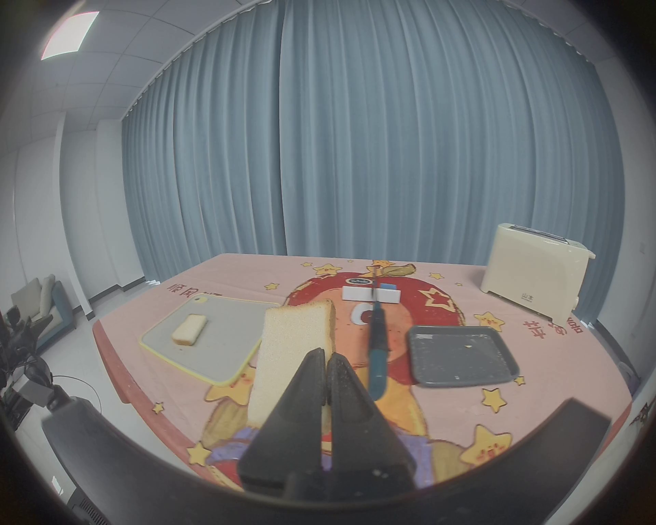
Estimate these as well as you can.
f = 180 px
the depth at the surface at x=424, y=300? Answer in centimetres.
about 33.7 cm

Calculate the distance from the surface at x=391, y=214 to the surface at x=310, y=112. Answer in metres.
about 0.750 m

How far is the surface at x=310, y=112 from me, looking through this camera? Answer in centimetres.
about 82.7 cm

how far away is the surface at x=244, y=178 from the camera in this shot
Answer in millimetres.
about 1122 mm

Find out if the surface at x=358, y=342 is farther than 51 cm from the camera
no

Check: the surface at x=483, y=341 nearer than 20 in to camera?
yes

